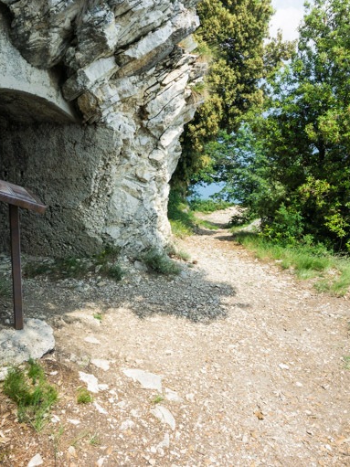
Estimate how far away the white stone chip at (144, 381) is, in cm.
357.0
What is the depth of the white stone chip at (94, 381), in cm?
329.3
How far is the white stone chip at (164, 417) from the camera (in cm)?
314.3
